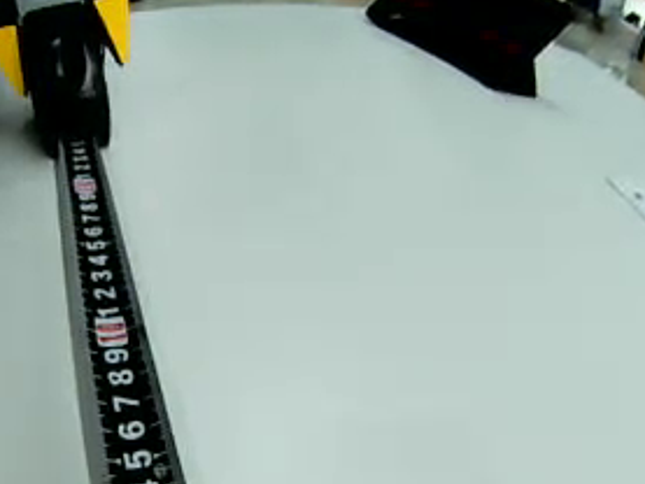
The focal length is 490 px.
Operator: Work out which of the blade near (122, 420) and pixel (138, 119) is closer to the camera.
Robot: The blade near (122, 420).
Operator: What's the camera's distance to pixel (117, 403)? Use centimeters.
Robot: It's 13.8 centimeters away.
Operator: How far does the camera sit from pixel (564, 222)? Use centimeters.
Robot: Maybe 29.8 centimeters.
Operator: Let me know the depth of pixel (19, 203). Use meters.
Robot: It's about 0.226 meters away.
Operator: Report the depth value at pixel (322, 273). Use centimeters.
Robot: The camera is 21.6 centimeters from pixel (322, 273).
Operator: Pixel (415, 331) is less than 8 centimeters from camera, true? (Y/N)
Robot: N
